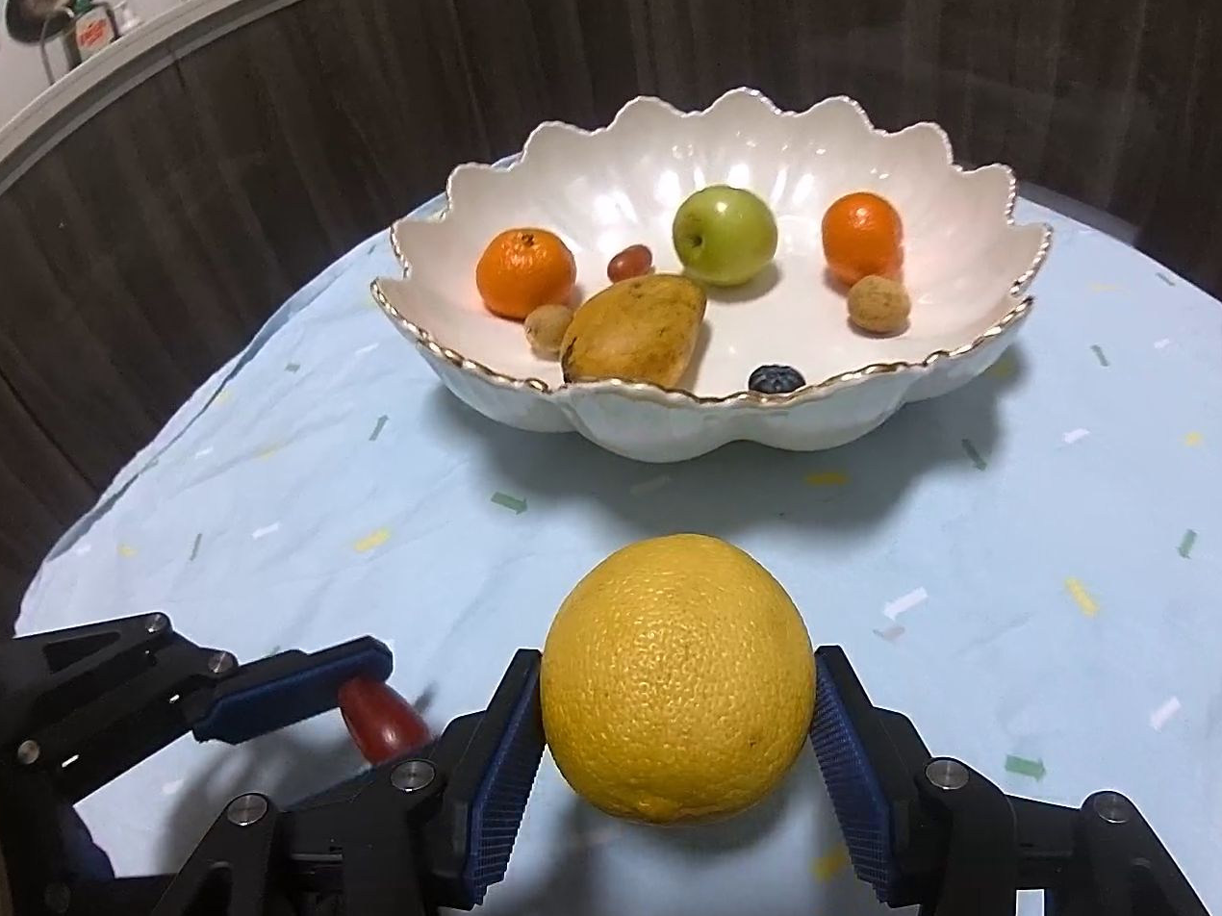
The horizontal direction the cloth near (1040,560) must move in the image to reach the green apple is left.
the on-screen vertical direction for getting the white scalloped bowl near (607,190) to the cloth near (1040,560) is down
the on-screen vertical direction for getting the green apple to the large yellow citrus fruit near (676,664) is down
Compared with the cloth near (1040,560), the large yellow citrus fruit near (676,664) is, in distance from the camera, closer.
